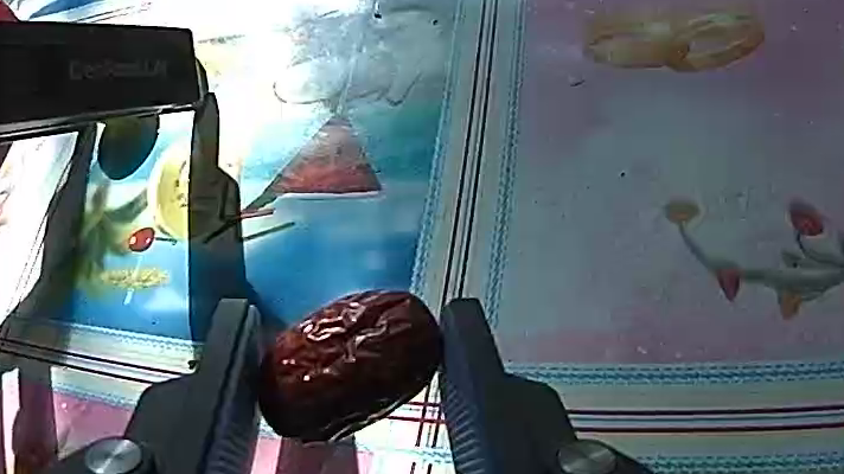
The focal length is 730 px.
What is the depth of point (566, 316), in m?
0.15
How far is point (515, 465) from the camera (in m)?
0.08
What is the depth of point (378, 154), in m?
0.20
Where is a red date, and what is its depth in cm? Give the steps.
Position in the image: (368, 351)
Edges: (315, 312), (380, 416)
Size in the image = √((380 - 315)² + (416 - 312)²) = 123 px
Real size ≈ 2.0 cm
Depth = focal length × real size / size in the image = 730 × 2.0 / 123 = 11.9 cm
